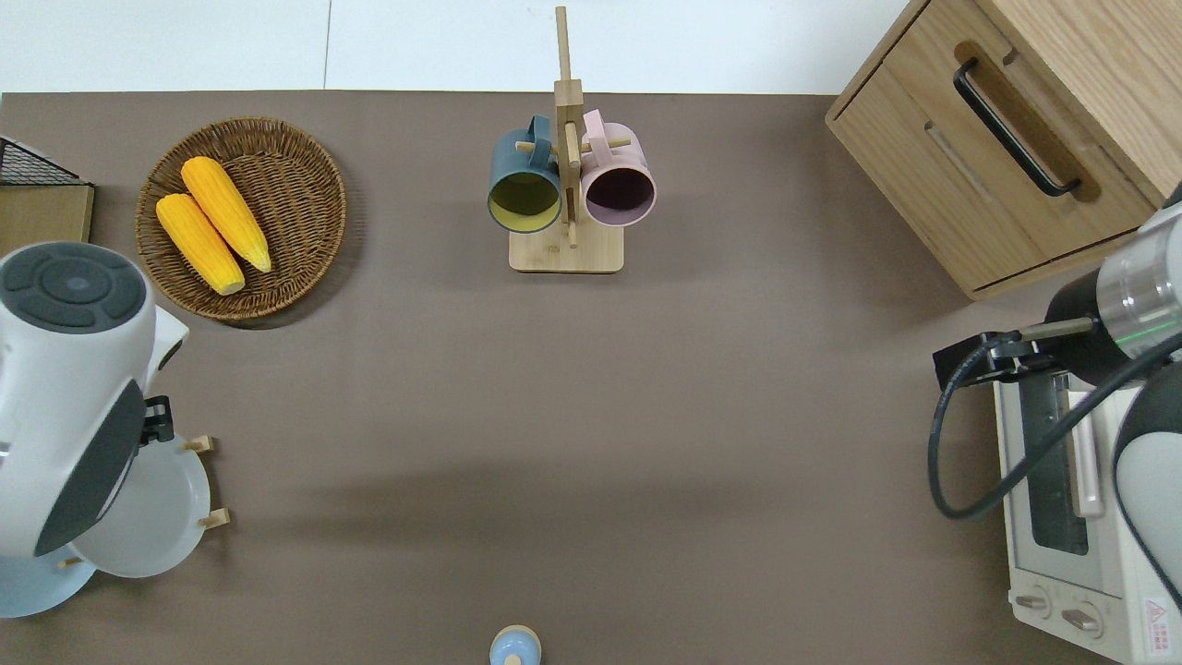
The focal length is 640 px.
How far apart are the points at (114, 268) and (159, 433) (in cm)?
27.7
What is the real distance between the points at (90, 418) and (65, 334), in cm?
5.3
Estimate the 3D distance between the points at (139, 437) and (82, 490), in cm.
27.3
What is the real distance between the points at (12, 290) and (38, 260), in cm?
2.3
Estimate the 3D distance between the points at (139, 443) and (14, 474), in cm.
29.4
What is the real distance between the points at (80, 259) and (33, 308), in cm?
4.1
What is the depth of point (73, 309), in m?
0.35
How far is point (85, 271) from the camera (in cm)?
36.7
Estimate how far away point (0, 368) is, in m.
0.34
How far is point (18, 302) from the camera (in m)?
0.34
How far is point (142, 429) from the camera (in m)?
0.60
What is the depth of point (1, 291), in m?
0.34
